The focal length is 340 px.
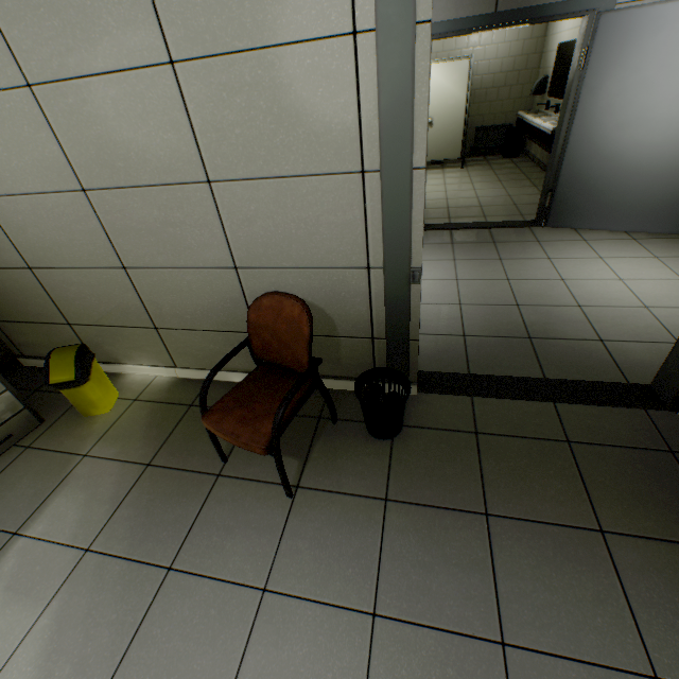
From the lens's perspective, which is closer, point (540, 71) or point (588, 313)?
point (588, 313)

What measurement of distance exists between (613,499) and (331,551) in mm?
1424

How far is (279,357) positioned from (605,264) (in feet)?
11.8

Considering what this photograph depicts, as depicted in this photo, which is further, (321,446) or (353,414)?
(353,414)

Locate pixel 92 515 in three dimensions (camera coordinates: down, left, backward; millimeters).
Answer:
(995, 1398, -1925)

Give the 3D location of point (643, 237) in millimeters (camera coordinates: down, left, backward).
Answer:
(-1189, -3531, -3943)

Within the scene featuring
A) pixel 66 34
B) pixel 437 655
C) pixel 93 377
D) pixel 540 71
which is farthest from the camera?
pixel 540 71

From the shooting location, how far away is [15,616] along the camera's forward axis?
5.13 ft

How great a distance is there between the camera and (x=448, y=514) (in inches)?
67.7

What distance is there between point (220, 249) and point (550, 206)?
166 inches

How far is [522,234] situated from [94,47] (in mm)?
4465

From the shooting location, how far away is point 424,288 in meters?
3.55

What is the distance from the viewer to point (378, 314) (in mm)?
2062

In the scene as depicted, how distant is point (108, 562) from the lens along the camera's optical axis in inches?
67.3

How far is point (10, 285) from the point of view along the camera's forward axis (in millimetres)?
2596

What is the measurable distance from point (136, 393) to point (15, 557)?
3.88 feet

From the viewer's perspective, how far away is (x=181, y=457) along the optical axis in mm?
2172

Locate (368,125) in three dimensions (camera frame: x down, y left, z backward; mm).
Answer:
(-932, -127, -1479)

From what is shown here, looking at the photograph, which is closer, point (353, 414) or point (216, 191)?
point (216, 191)

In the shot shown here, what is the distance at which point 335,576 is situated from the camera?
61.2 inches

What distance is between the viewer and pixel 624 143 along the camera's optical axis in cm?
362

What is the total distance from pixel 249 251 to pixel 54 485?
1.89 metres

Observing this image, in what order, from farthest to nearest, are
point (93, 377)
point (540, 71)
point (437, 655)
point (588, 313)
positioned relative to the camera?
point (540, 71)
point (588, 313)
point (93, 377)
point (437, 655)
